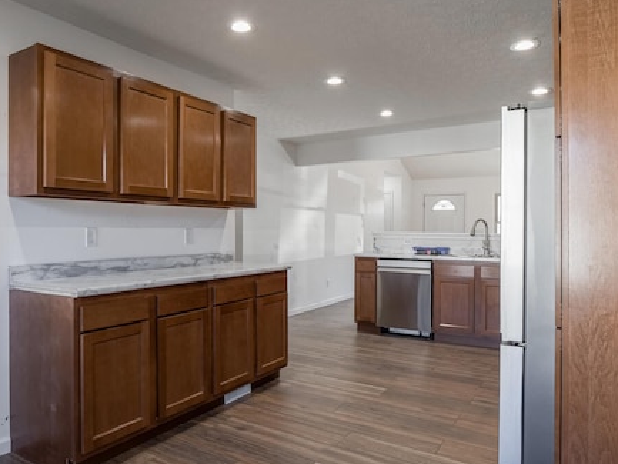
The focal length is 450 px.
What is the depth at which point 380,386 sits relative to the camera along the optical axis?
11.9ft

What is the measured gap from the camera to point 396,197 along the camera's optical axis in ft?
35.2

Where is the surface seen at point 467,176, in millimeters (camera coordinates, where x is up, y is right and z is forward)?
(1349, 3844, 11250)

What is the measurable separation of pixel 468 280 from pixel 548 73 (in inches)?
87.4

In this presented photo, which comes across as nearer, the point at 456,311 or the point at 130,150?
the point at 130,150

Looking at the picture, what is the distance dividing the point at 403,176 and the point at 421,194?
1150mm

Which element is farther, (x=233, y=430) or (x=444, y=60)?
(x=444, y=60)

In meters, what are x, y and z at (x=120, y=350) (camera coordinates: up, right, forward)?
(-0.63, -1.00, 2.35)

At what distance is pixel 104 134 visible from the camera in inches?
102

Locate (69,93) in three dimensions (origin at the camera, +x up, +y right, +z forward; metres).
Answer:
(0.75, -1.29, 2.42)

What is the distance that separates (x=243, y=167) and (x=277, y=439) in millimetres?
2073

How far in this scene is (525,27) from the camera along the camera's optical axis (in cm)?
293

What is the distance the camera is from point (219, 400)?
314 cm

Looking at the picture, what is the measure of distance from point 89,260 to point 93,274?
0.32 feet

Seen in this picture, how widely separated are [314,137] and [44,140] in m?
4.34

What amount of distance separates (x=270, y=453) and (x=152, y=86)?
233cm

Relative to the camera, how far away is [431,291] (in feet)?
17.2

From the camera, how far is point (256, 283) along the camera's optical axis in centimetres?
337

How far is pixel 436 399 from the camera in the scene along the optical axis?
11.0 feet

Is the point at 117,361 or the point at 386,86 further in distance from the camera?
the point at 386,86

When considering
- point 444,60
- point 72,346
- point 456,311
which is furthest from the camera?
point 456,311

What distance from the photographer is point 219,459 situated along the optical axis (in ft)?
7.84

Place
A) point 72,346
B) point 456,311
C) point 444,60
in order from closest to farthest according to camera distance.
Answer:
1. point 72,346
2. point 444,60
3. point 456,311
